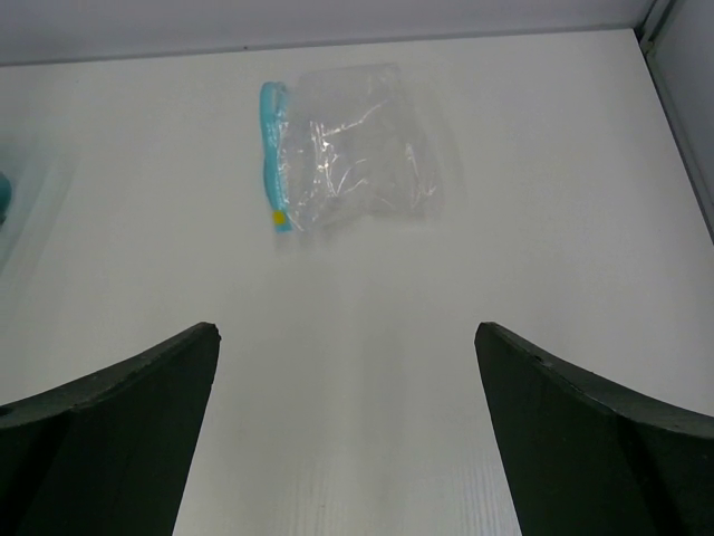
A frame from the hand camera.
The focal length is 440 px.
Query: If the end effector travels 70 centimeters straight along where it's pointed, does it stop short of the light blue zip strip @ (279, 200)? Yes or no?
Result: No.
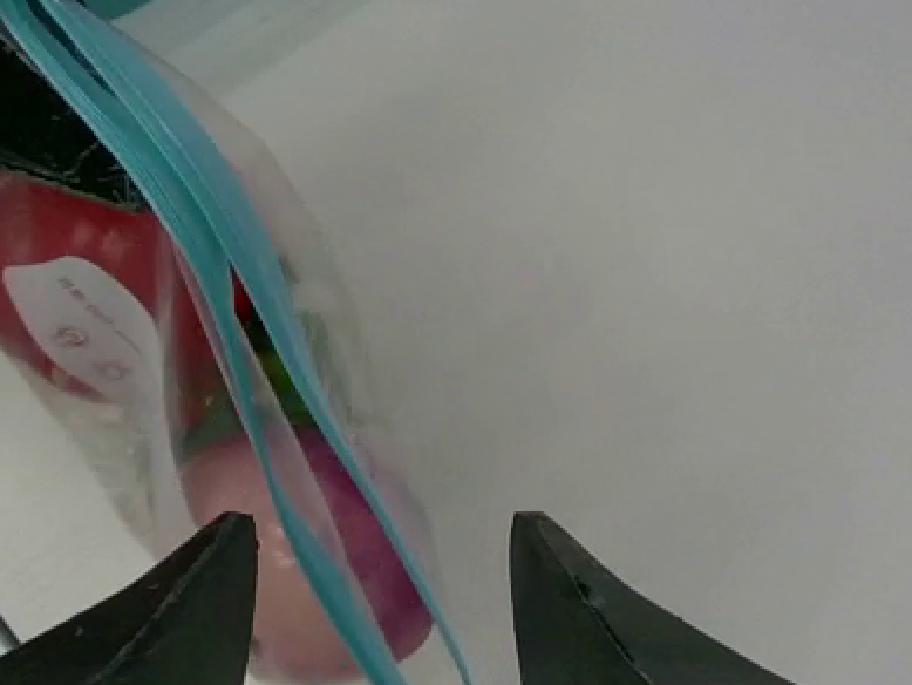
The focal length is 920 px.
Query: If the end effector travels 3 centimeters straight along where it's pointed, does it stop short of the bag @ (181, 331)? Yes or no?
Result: Yes.
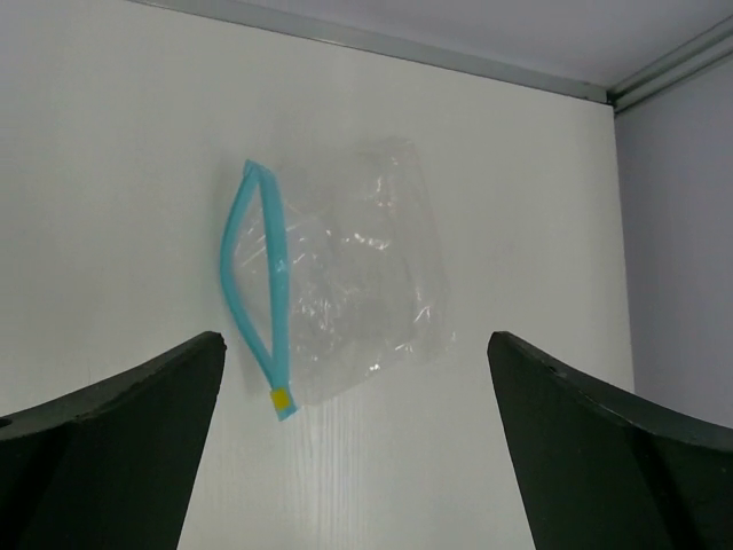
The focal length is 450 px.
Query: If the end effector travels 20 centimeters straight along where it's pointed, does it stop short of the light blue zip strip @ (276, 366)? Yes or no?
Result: No.
